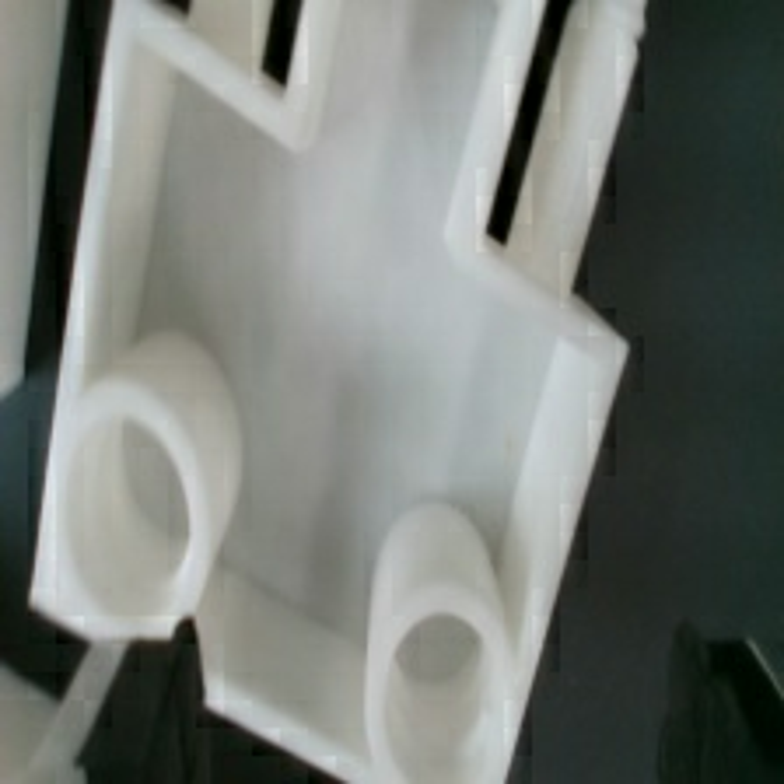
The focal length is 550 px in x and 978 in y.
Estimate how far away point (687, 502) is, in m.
0.143
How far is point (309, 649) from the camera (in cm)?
13.4
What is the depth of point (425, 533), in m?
0.129
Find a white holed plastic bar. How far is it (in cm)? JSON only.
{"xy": [288, 421], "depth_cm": 13.5}
